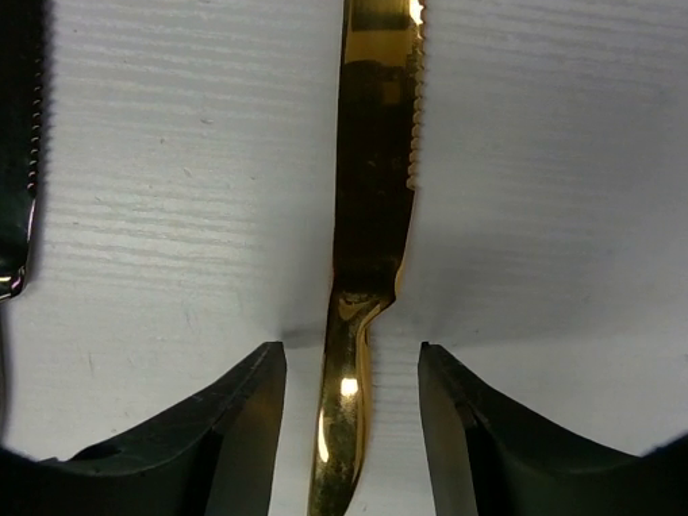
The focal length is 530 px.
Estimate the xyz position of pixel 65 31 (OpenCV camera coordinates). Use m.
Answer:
(-0.060, -0.049, 0.116)

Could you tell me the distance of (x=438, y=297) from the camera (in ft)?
0.477

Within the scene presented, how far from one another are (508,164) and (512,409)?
0.061 m

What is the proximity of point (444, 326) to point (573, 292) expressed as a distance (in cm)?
3.6

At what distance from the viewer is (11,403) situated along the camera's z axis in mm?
167

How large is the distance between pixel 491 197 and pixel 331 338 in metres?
0.058

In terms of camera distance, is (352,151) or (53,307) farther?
(53,307)

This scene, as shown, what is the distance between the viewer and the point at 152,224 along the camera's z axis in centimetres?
13.7

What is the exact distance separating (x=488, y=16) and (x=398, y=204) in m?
0.045

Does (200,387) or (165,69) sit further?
(200,387)

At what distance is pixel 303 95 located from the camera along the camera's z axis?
121mm

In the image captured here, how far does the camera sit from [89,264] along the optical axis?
0.468 ft

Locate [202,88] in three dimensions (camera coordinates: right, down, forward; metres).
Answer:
(-0.032, -0.038, 0.121)

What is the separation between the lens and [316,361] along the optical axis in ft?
0.513

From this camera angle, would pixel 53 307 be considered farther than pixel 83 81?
Yes

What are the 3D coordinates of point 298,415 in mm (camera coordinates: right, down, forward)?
(-14, 50, 167)

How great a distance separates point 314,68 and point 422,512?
0.155 meters

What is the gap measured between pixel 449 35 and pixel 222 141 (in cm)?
5.6

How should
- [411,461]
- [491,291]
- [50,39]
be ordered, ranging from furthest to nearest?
[411,461], [491,291], [50,39]

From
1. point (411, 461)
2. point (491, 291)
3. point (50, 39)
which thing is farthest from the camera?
point (411, 461)

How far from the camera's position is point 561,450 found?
71 millimetres

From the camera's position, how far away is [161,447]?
7.6 cm

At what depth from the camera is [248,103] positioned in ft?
0.401
